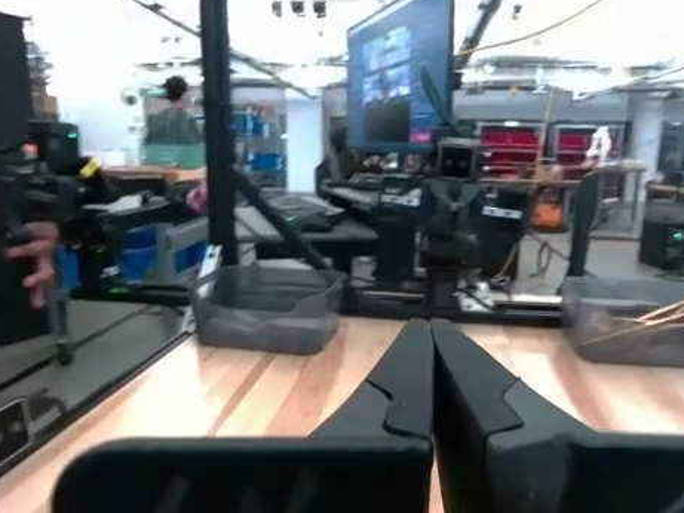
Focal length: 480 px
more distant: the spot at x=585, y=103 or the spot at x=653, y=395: The spot at x=585, y=103.
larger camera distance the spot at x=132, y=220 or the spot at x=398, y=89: The spot at x=398, y=89.
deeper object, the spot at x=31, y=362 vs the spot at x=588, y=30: The spot at x=588, y=30.
